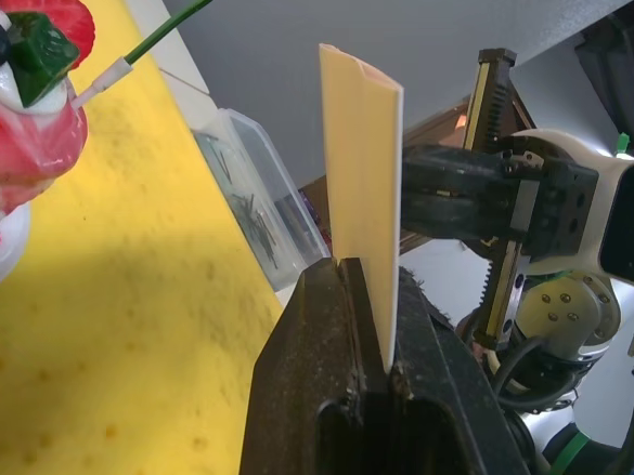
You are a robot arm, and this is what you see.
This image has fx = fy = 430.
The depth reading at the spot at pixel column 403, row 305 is seventy-one millimetres.
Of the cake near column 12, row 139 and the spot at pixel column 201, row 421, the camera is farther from the spot at pixel column 201, row 421.
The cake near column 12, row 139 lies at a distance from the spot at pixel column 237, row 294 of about two hundred forty millimetres.
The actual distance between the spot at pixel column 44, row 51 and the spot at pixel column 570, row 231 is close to one hundred ninety millimetres.
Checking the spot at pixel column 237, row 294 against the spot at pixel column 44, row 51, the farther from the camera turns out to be the spot at pixel column 237, row 294.
